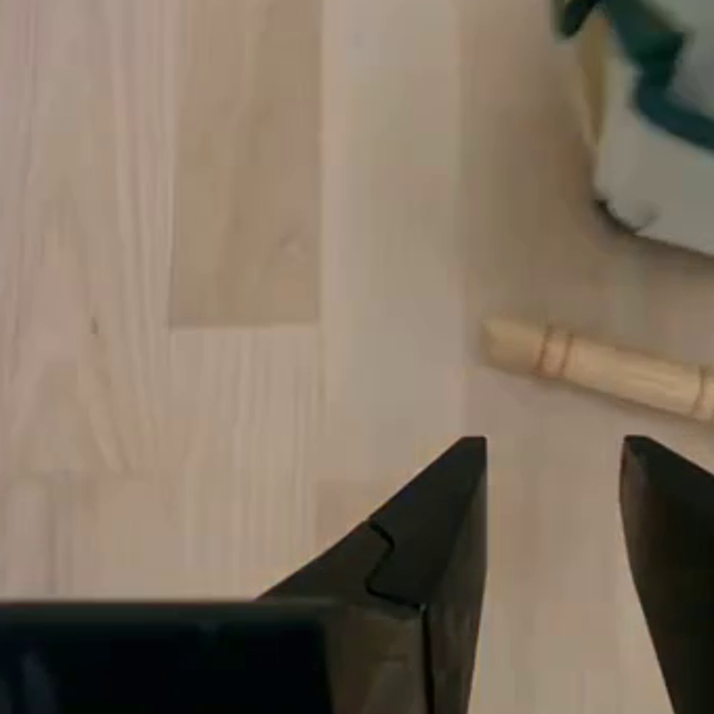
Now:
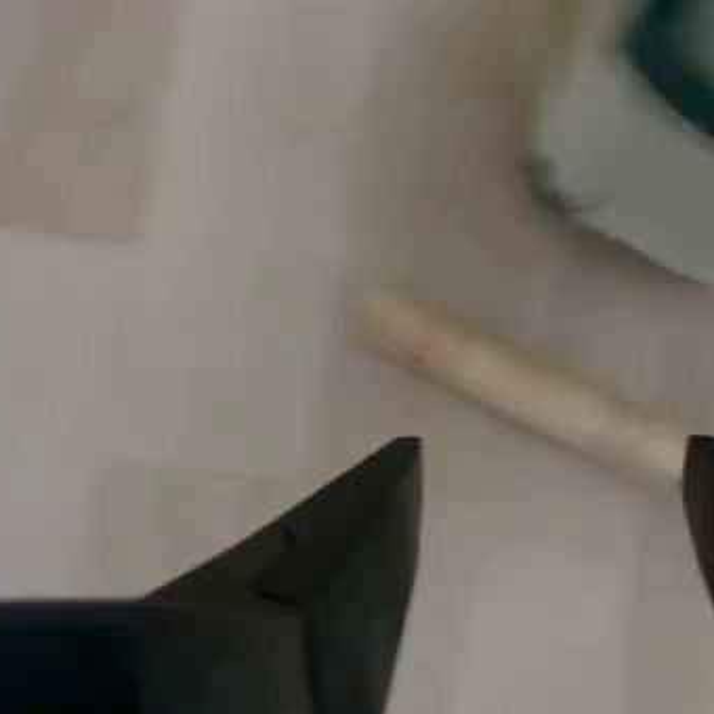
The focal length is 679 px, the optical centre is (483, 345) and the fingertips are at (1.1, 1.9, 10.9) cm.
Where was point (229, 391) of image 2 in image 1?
[403, 416]
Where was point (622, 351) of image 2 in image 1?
[699, 329]
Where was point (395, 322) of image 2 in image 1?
[514, 340]
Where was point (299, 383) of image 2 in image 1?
[451, 400]
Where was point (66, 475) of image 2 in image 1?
[300, 498]
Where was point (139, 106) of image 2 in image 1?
[306, 219]
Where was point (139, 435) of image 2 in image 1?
[346, 460]
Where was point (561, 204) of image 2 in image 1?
[625, 226]
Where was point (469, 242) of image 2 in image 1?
[560, 268]
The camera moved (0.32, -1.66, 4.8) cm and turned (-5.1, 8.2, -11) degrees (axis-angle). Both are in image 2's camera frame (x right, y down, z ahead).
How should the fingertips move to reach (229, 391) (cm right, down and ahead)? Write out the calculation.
In image 1: (403, 416)
Lens distortion: small
With the camera's turn undone = (403, 416) rotated by (5.1, -8.2, 11) degrees = (297, 330)
Parallax in x = 297 - 229 = 68 px
Pixels from centre = 297 - 483 = -186 px
Depth = (focal length * move right - pixels from centre * move ahead) / parallax = (679 * 0.32 - (-186) * 4.8) / 68 = (217.28 - (-892.8)) / 68 = 1110.08 / 68 = 16.3 cm
Right of the camera = (x - centre x) * depth / focal length = (229 - 483) * 16.3 / 679 = -6.1 cm
Down from the camera = (y - centre y) * depth / focal length = (391 - 345) * 16.3 / 679 = 1.1 cm
Offset = (right, down, depth) - fingertips = (-6.1, 1.1, 16.3) - (1.1, 1.9, 10.9) = (-7.2, -0.8, 5.4) cm
Would the fingertips close on that exact spot? no
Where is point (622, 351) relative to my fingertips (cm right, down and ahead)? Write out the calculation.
In image 1: (699, 329)
Lens distortion: small
With the camera's turn undone = (699, 329) rotated by (5.1, -8.2, 11) degrees = (602, 301)
Parallax in y = 301 - 351 = -50 px
Pixels from centre = 301 - 345 = -44 px
Depth = (focal length * move down - pixels from centre * move ahead) / parallax = (679 * (-1.66) - (-44) * 4.8) / (-50) = (-1127.14 - (-211.2)) / (-50) = -915.94 / (-50) = 18.3 cm
Right of the camera = (x - centre x) * depth / focal length = (622 - 483) * 18.3 / 679 = 3.7 cm
Down from the camera = (y - centre y) * depth / focal length = (351 - 345) * 18.3 / 679 = 0.2 cm
Offset = (right, down, depth) - fingertips = (3.7, 0.2, 18.3) - (1.1, 1.9, 10.9) = (2.6, -1.7, 7.4) cm
Would the fingertips close on that exact spot? no
